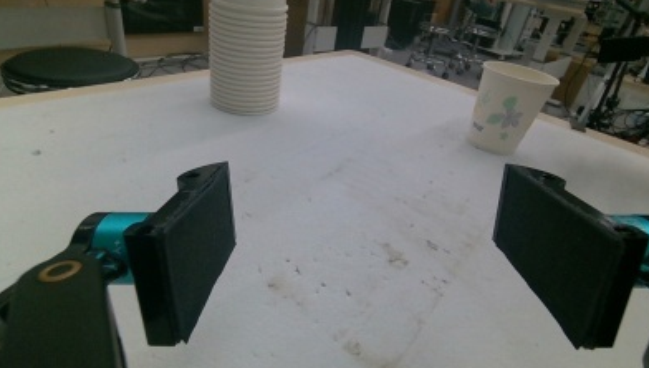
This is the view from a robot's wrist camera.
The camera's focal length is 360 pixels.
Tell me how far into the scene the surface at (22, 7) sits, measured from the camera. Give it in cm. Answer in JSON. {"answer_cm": 141.7}
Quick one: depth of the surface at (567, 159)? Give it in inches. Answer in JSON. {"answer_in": 15.5}
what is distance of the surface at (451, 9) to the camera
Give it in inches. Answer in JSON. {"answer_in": 151.6}
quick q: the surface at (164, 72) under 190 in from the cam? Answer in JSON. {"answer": true}
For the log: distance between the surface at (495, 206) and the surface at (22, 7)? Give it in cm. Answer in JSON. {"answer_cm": 187.4}
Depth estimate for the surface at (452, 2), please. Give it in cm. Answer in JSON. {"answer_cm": 387.6}
